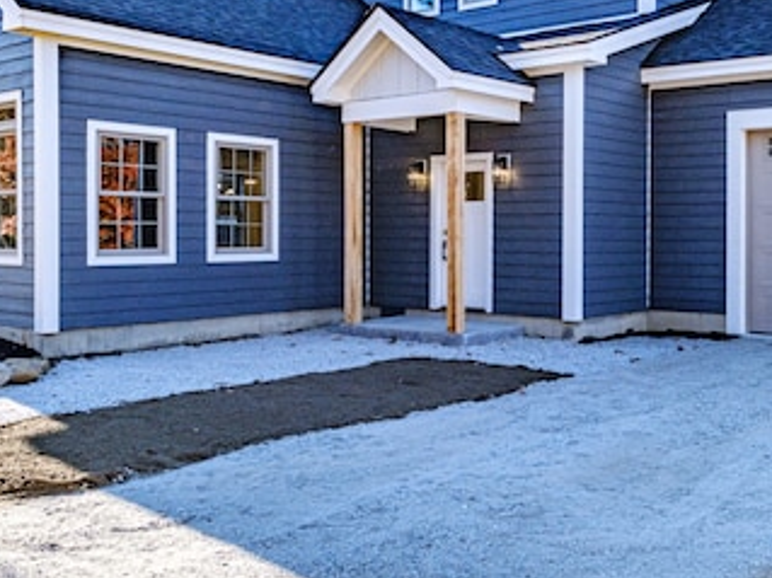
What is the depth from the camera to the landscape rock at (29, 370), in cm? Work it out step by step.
Opposite edges: (3, 364), (49, 362)
Real size across the view ≈ 38.0 cm
Size in the image = sqrt((49 - 3)^2 + (364 - 362)^2) = 46 px
Focal length ≈ 970 px
Depth = focal length * real size / size in the image = 970 * 38.0 / 46 = 801.3 cm
